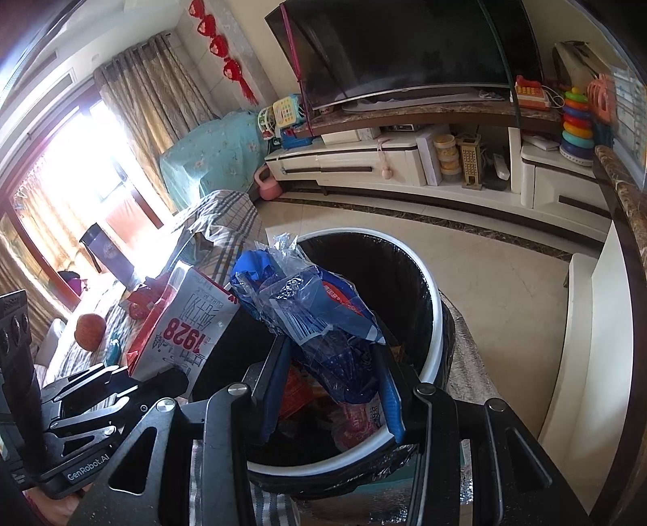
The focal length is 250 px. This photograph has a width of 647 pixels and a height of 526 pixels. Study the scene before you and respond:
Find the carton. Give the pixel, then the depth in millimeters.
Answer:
(186, 324), 136 millimeters

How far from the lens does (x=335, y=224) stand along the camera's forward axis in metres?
1.218

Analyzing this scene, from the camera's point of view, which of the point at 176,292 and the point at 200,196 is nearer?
the point at 176,292

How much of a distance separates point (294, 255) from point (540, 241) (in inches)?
37.49

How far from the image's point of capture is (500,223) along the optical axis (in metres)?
0.780

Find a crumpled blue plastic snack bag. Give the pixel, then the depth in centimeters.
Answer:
[320, 320], 10.7 centimeters

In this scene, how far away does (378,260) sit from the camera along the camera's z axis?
0.687 feet

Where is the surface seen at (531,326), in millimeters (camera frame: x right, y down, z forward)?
(555, 132, 502)

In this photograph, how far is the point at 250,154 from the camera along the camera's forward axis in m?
1.561

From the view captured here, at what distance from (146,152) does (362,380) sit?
8.728ft

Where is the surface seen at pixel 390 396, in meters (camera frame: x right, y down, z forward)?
(0.022, 0.042, 0.080)

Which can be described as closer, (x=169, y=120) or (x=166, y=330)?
(x=166, y=330)

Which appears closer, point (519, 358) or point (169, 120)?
point (519, 358)

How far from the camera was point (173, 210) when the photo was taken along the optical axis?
210.0 centimetres

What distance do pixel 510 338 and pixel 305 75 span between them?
1.503 meters

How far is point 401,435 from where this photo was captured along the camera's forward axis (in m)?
0.064

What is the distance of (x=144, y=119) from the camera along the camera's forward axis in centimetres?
152.3

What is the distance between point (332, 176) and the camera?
1274mm

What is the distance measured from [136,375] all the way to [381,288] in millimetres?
209
